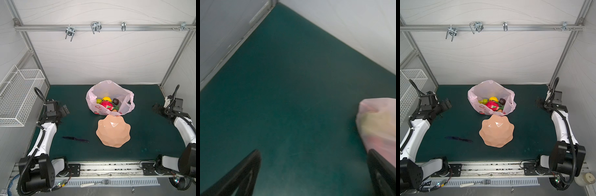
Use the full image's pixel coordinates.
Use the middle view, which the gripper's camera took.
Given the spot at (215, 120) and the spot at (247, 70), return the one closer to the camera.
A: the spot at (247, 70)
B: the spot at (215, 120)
B
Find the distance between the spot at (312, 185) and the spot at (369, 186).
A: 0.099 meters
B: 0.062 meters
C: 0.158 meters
C
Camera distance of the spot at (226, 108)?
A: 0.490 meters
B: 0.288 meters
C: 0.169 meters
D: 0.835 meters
B
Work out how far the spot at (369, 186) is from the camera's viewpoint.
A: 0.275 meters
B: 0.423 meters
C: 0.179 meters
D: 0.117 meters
A
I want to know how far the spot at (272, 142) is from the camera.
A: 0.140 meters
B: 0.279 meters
B
